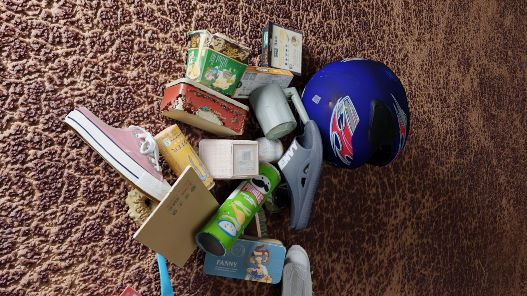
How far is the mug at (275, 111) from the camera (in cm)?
88.1
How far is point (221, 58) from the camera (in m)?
0.739
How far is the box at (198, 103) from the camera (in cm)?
77.7
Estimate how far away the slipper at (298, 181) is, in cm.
86.8
